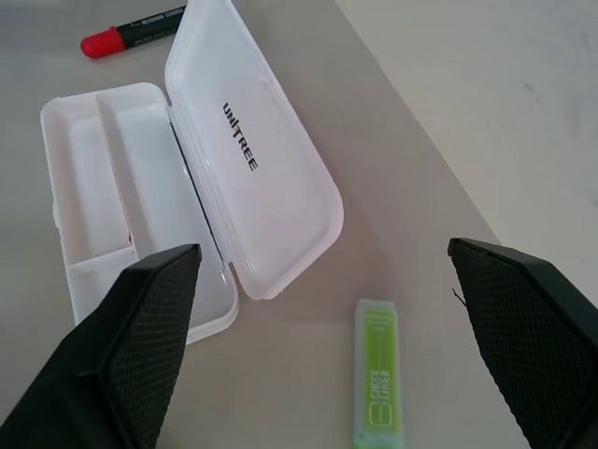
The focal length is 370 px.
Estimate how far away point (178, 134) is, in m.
0.263
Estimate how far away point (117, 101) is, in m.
0.282
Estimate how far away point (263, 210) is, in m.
0.198
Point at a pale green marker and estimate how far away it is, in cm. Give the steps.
Location: (377, 386)
Endpoints: (353, 374), (399, 374)
Size in the image = 399 − 353 = 46 px
True size ≈ 2.5 cm
Distance from the camera = focal length × true size / size in the image = 370 × 2.5 / 46 = 20.1 cm
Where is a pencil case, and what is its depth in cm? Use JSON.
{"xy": [251, 177], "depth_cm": 20.5}
